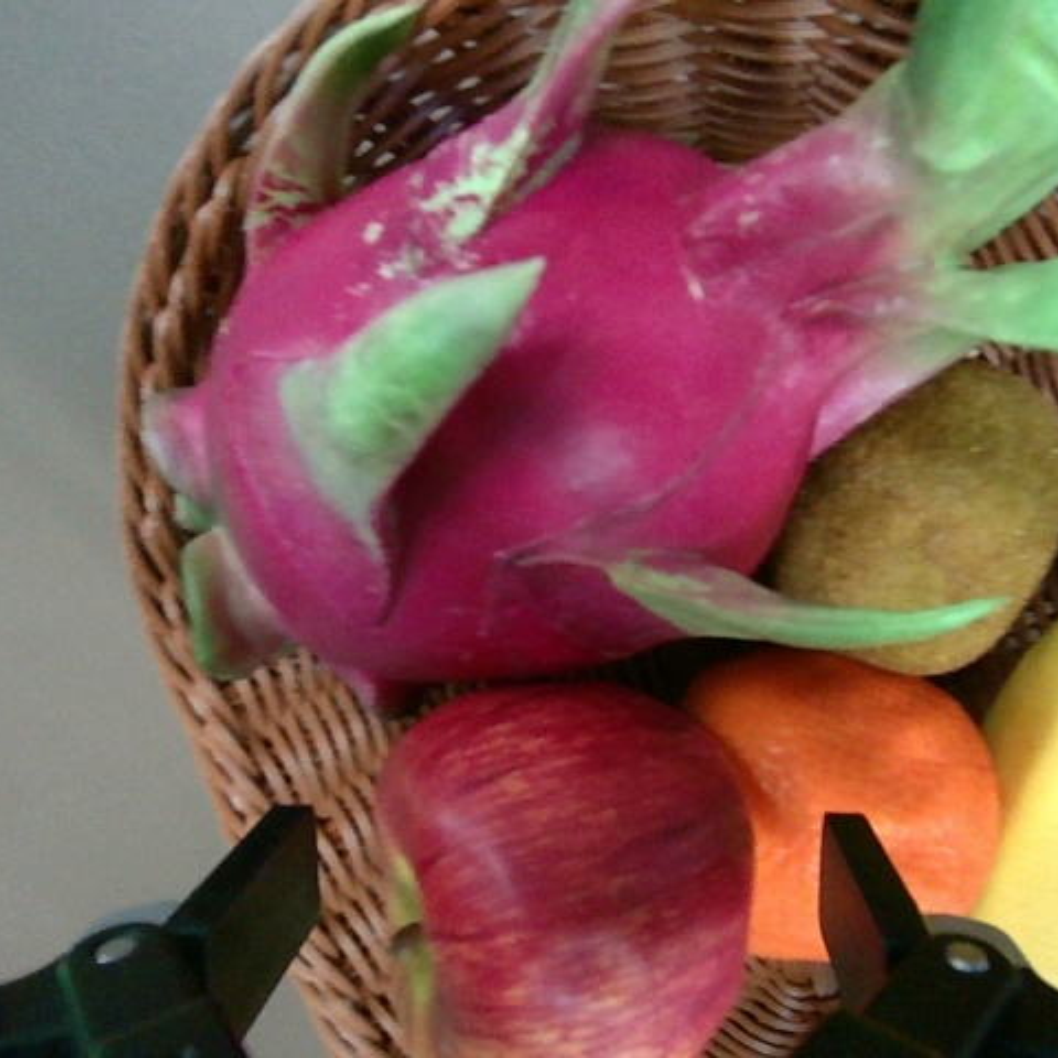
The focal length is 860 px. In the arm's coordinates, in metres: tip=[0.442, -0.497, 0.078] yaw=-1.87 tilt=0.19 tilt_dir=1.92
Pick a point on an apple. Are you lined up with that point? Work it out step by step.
Apple: at (563, 871)
Where the gripper would land: (570, 861)
Gap right in the picture ~ 0.007 m
Gap up in the picture ~ 0.021 m
Picture right, in the arm's axes = (cos(yaw), sin(yaw)) = (cos(-1.87), sin(-1.87)) = (-0.295, -0.956)
Picture up, in the arm's axes = (-sin(yaw), cos(yaw)) = (0.956, -0.295)
Move = gap right * picture right + gap up * picture up = 0.007 * (-0.295, -0.956) + 0.021 * (0.956, -0.295) = (0.018, -0.013) m
Target = tip + move = (0.442, -0.497) + (0.018, -0.013) = (0.460, -0.510) m
Distance to move = sqrt(0.018**2 + (-0.013)**2) = 0.022 m
Lined up (within 0.02 m)? 0.022 >= 0.02, so no
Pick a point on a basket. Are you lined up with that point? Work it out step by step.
Basket: at (153, 525)
Where the gripper would land: (570, 861)
Gap right in the picture ~ -0.094 m
Gap up in the picture ~ 0.062 m
Picture right, in the arm's axes = (cos(yaw), sin(yaw)) = (cos(-1.87), sin(-1.87)) = (-0.295, -0.956)
Picture up, in the arm's axes = (-sin(yaw), cos(yaw)) = (0.956, -0.295)
Move = gap right * picture right + gap up * picture up = -0.094 * (-0.295, -0.956) + 0.062 * (0.956, -0.295) = (0.087, 0.072) m
Target = tip + move = (0.442, -0.497) + (0.087, 0.072) = (0.529, -0.425) m
Distance to move = sqrt(0.087**2 + 0.072**2) = 0.113 m
Lined up (within 0.02 m)? 0.113 >= 0.02, so no
